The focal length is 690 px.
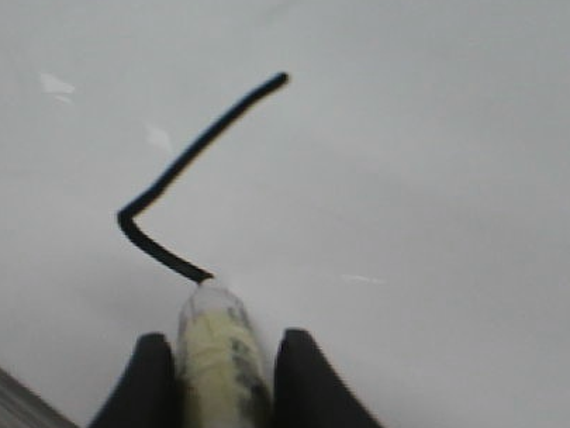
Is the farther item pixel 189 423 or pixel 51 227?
pixel 51 227

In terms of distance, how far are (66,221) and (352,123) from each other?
0.249 feet

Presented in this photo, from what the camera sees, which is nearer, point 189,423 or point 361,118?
point 189,423

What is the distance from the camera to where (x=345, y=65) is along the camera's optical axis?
0.17 metres

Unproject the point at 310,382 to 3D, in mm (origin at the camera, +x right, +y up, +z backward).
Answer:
(3, -23, -97)

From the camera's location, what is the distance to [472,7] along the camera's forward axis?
163 mm

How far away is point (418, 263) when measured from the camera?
0.511ft

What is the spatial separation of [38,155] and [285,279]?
7.3 centimetres

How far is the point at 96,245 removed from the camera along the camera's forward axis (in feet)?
0.56

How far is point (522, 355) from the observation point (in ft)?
0.49

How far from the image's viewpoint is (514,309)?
0.15 meters

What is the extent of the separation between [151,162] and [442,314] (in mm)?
78

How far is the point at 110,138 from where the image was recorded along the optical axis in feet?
0.57

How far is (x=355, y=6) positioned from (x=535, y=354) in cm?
8.8

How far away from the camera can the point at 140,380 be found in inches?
3.79

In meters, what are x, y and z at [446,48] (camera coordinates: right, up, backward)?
(0.037, 0.038, -0.162)

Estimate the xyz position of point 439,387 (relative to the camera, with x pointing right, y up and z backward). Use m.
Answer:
(0.032, -0.036, -0.149)

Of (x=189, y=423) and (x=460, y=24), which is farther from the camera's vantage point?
(x=460, y=24)

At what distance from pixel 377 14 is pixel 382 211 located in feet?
0.15

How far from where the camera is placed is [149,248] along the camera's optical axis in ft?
0.55

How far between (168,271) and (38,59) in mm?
69
